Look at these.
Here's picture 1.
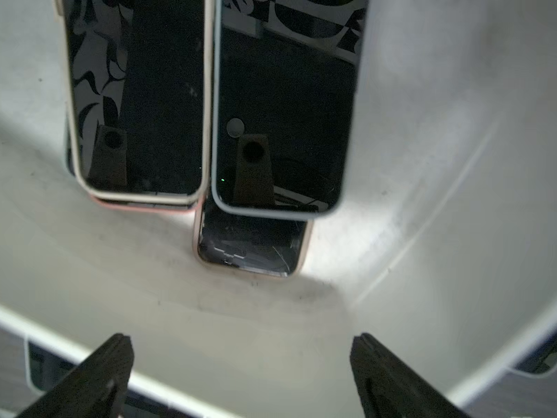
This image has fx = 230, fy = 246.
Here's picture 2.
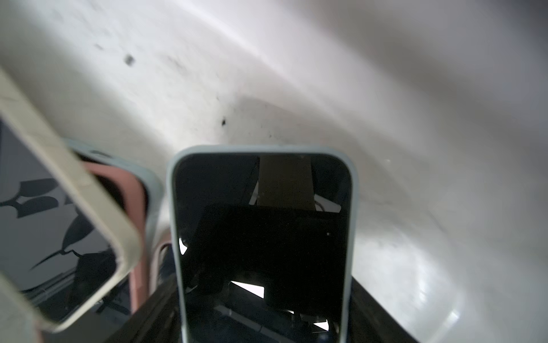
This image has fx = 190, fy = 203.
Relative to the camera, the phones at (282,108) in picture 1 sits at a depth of 127 mm.
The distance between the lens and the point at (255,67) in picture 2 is 93 mm.
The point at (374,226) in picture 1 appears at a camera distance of 167 mm.
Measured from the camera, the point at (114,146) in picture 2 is 114 mm away.
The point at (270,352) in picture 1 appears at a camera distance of 147 mm.
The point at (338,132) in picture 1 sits 133 mm from the camera.
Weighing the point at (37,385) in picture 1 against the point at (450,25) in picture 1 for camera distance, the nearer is the point at (450,25) in picture 1.
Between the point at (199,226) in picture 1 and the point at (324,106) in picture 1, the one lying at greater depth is the point at (199,226) in picture 1.
